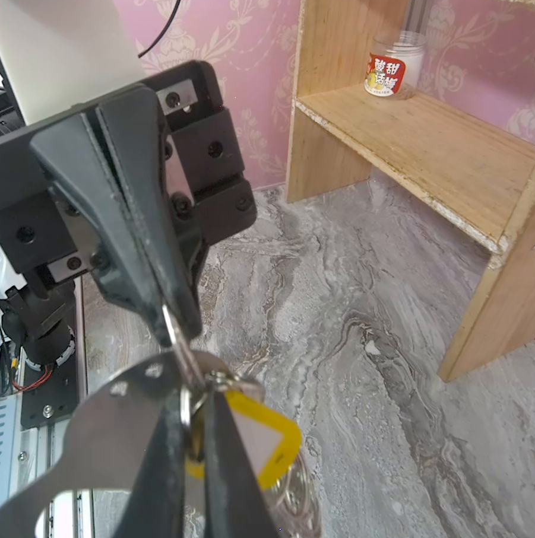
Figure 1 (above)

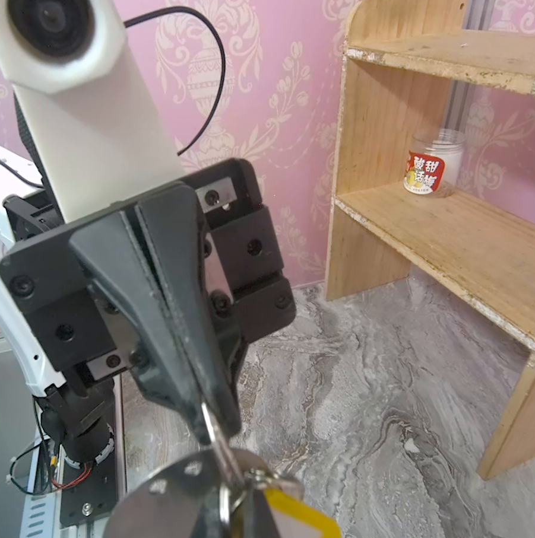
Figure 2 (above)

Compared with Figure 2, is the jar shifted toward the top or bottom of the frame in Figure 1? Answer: top
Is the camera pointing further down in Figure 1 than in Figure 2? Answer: yes
